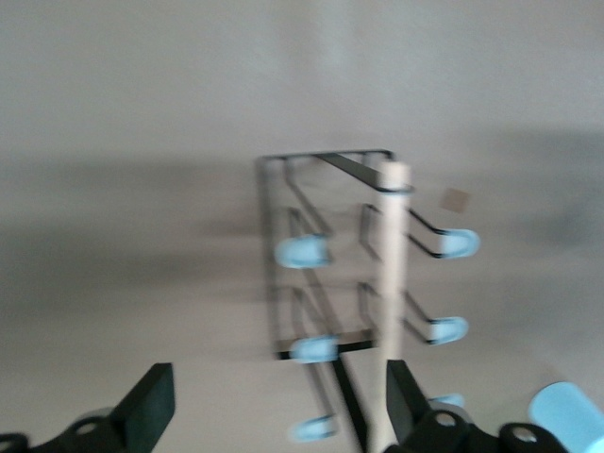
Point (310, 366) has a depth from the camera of 43.9 cm.
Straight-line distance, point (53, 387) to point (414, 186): 44.7 cm.
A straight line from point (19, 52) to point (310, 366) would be 41.7 cm long.
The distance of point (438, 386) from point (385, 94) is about 37.3 cm.
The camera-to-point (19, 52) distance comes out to 30.0 cm.
